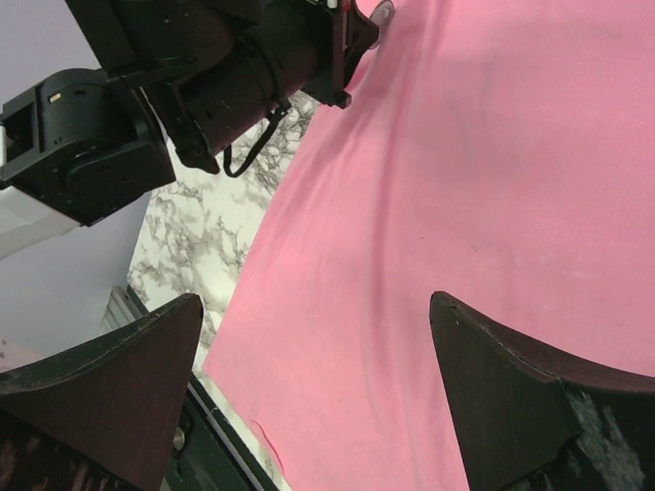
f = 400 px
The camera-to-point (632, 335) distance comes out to 9.6 in.
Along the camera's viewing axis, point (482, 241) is 12.5 in out.
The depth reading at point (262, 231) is 20.0 in.
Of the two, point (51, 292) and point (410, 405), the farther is point (51, 292).
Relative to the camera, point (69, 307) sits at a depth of 30.3 in.
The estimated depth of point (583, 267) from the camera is 10.5 in.
